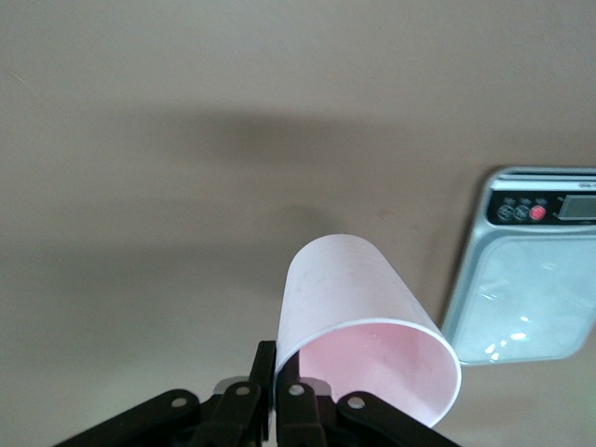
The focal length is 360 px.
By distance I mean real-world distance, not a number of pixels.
point (242,347) to point (116,175) dist	0.198 m
lens-to-point (558,278) distance	0.325 m
nearer the camera, point (242,347) or point (453,384)	Point (453,384)
viewer distance to point (116,175)	0.264 m
